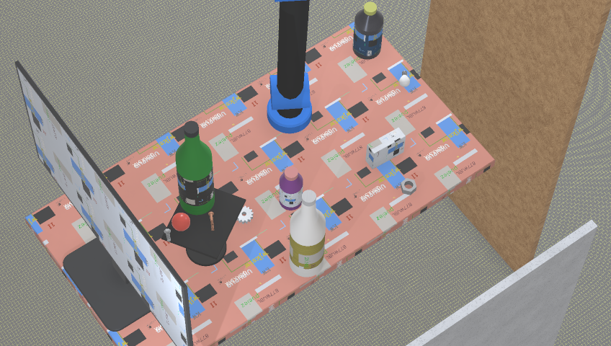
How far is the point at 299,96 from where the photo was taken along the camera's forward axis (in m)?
3.672

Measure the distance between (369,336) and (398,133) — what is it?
3.165 ft

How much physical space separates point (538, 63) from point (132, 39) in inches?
62.27

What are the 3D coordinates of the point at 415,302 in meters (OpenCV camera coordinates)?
(0.308, 0.362, 4.543)

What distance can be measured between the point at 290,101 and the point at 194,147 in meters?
0.436

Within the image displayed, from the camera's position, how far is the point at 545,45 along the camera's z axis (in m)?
3.749

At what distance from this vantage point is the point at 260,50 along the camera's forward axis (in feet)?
16.264

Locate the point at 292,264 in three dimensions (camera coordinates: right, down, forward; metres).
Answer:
(-0.028, 0.202, 3.569)

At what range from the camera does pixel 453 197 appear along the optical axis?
4687 mm

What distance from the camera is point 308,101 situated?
3.682m

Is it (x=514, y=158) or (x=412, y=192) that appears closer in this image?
(x=412, y=192)

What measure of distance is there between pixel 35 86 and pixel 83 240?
19.45 inches

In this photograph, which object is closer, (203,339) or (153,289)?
(153,289)

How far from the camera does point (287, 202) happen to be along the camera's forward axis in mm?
3643

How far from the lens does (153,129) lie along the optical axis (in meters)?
4.810

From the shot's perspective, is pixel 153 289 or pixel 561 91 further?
pixel 561 91

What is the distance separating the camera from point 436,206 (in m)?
4.697
